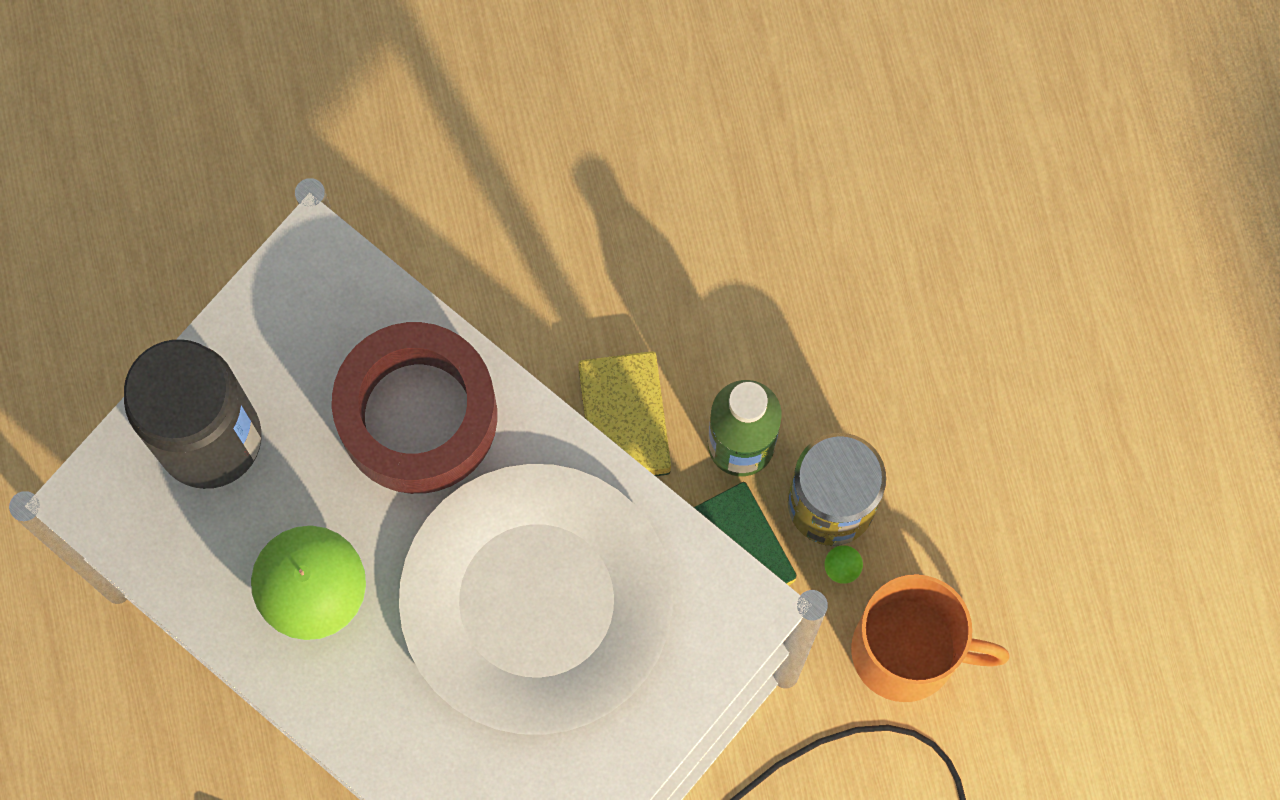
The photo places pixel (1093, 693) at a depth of 2.29 meters.
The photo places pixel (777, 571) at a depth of 2.29 meters.
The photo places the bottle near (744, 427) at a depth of 2.21 meters.
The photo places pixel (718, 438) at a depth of 2.24 meters.
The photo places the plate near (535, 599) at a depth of 1.94 meters.
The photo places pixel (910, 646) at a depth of 2.29 meters.
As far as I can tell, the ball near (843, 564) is 2.28 meters from the camera.
